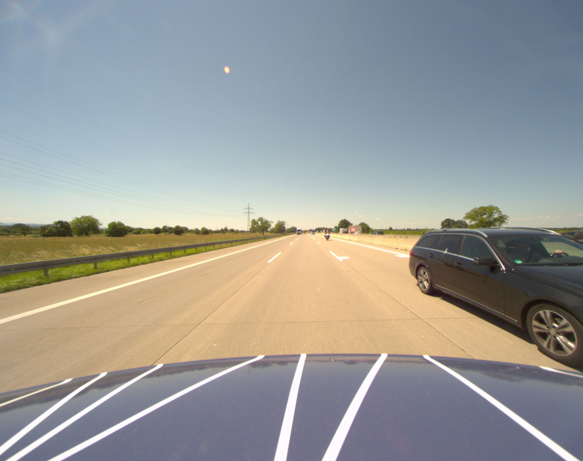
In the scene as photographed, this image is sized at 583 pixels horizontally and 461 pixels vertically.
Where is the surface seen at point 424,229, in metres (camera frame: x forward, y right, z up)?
(59.67, 34.33, 0.24)

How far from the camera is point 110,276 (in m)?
10.6

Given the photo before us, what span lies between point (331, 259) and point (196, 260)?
8.44 metres

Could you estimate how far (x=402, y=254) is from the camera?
21.6 ft

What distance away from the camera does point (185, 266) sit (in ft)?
41.3

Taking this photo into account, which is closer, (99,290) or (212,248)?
(99,290)

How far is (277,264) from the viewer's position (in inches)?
477

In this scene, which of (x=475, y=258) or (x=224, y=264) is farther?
(x=224, y=264)

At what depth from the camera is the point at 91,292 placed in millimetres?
7573

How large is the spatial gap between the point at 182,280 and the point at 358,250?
13.3 meters

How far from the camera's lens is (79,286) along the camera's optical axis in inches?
339

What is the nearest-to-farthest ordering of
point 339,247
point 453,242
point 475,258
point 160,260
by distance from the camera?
point 475,258 → point 453,242 → point 160,260 → point 339,247

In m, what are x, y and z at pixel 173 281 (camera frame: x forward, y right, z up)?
(8.87, -4.25, -1.85)

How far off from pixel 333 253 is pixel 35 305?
571 inches

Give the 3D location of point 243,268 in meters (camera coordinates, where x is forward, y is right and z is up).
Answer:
(11.29, -2.21, -1.79)

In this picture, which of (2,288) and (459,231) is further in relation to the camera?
(459,231)

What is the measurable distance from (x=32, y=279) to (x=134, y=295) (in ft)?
16.4

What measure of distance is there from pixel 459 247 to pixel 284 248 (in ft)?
57.0

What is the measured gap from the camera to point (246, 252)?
796 inches

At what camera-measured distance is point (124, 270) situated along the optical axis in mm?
11981

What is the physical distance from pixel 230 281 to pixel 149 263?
8.11m

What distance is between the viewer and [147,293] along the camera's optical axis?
7111 millimetres

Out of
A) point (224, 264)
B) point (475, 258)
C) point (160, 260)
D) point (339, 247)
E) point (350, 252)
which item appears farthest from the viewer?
point (339, 247)
